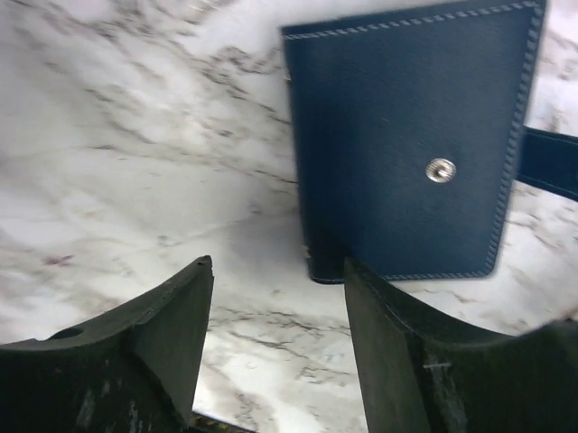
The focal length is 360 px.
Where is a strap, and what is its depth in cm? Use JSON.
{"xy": [548, 164], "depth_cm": 12.3}
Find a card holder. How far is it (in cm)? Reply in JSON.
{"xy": [408, 98], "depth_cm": 11.3}
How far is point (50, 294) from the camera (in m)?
0.184
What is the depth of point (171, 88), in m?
0.135
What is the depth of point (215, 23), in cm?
12.5
